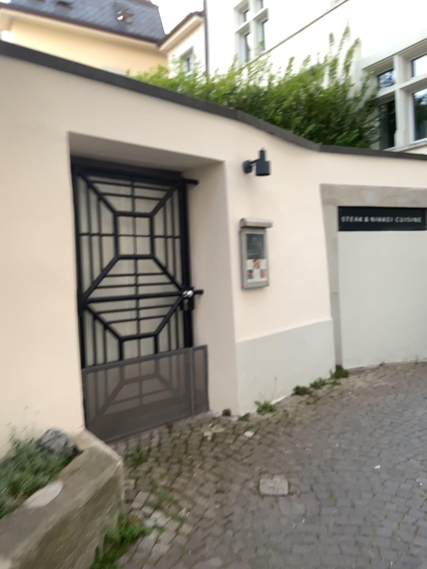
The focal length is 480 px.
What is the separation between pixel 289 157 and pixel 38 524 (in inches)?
157

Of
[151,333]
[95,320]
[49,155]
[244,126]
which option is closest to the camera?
[49,155]

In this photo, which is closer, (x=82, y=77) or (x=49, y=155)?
(x=49, y=155)

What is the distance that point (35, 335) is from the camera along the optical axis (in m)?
2.72

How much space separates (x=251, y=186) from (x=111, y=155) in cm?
133

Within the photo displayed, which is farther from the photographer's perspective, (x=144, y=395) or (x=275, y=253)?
(x=275, y=253)

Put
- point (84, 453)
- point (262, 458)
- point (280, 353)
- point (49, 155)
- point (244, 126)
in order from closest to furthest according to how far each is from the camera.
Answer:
point (84, 453) < point (49, 155) < point (262, 458) < point (244, 126) < point (280, 353)

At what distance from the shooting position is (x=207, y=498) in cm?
274

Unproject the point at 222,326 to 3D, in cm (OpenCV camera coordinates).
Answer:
(7, 37, 400)

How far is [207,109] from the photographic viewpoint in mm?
3795

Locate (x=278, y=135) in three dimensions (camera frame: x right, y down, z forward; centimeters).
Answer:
(63, -145, 471)

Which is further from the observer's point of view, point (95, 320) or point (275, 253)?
point (275, 253)

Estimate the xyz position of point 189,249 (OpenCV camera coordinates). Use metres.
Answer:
(-0.22, -0.30, 4.22)

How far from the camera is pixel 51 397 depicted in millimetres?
2770

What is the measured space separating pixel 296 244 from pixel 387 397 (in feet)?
5.52

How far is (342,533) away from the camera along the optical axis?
2.40 m

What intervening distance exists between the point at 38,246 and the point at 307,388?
2970mm

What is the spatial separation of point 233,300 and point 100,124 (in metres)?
1.72

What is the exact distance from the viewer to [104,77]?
10.2 feet

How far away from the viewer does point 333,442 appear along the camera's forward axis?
3443 millimetres

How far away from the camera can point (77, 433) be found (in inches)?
110

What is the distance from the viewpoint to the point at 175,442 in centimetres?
344

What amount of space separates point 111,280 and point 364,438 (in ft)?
7.28
